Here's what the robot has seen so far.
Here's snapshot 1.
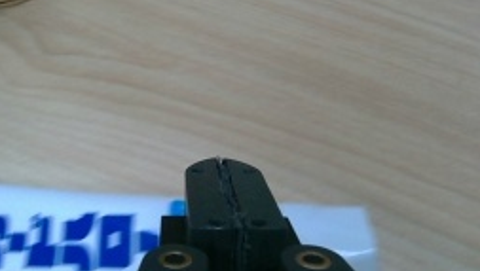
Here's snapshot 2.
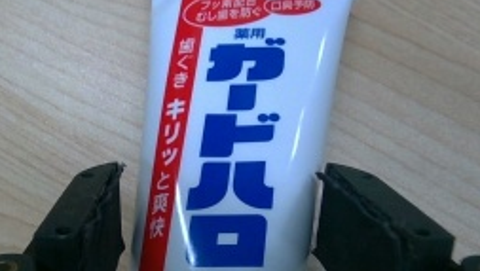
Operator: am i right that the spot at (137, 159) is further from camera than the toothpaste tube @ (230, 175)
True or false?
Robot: true
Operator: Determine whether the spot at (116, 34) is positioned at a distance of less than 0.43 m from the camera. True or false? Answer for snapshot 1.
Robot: true
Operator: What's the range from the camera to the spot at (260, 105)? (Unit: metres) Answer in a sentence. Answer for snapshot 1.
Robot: Seen from the camera, the spot at (260, 105) lies at a depth of 0.187 m.
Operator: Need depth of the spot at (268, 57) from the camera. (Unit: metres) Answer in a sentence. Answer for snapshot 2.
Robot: Looking through the camera, the spot at (268, 57) is about 0.115 m away.
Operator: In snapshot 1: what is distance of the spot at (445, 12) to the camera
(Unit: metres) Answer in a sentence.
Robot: Measured from the camera, the spot at (445, 12) is 0.218 m away.
